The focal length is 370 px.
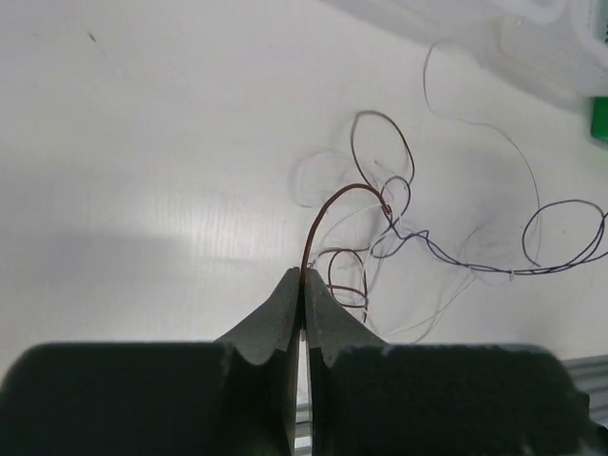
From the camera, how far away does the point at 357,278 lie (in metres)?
0.367

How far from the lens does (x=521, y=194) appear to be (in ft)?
1.535

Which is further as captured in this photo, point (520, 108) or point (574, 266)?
point (574, 266)

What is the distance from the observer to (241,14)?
0.310 m

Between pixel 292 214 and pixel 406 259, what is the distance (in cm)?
14.1

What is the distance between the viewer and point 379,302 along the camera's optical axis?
379 mm

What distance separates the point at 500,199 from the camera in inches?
17.74

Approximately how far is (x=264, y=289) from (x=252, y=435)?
0.281 m

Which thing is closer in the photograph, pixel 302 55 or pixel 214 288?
pixel 214 288

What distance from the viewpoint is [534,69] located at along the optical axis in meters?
0.446

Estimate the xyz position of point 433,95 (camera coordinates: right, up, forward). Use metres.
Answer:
(0.157, 0.156, 0.400)

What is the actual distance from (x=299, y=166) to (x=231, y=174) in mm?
64

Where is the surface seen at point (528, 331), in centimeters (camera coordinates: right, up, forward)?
(32.0, -12.6, 48.4)

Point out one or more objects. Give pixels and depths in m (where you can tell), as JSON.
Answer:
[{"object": "knot", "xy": [389, 205], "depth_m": 0.380}, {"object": "reddish-brown wire", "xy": [328, 204]}]

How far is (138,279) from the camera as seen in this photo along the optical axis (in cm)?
28.4

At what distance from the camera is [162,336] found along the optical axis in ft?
0.960

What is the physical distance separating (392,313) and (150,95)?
303 millimetres

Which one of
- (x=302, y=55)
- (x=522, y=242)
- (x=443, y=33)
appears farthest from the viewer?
(x=522, y=242)
